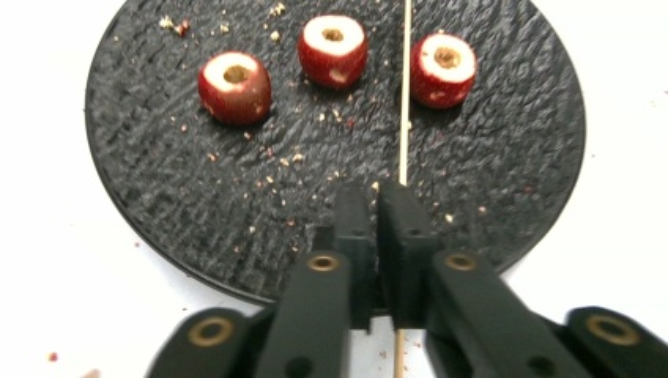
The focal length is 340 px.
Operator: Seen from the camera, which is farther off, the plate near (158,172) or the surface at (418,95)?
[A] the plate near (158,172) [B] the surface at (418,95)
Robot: [B]
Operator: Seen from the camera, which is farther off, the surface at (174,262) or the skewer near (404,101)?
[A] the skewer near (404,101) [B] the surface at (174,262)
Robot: [A]
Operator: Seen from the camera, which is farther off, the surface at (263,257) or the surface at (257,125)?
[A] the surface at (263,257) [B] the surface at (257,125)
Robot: [B]
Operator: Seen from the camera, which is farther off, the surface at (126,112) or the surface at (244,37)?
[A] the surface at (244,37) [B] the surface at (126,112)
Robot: [A]
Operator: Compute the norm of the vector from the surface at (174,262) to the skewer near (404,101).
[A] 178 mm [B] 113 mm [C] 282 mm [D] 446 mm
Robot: [B]
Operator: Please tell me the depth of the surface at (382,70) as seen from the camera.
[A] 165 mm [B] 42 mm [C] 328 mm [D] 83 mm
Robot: [A]
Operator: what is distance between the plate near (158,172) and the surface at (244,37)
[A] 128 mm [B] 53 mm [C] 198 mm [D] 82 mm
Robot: [D]
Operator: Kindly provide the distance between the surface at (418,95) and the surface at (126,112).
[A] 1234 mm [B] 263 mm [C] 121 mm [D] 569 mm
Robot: [C]
